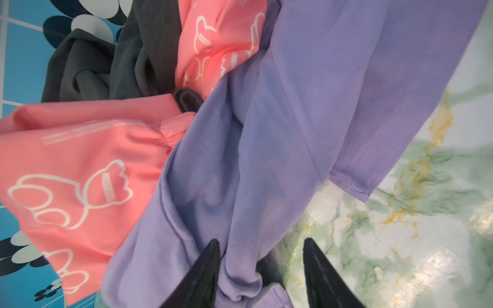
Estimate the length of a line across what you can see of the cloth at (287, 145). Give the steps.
Physical size: about 15.8 cm
Opposite edges: (211, 94), (367, 198)
Size in pixels = sqrt((367 - 211)^2 + (198 - 94)^2) = 187 px
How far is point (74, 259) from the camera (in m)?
0.129
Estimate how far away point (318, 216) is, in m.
0.179
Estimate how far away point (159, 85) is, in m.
0.172
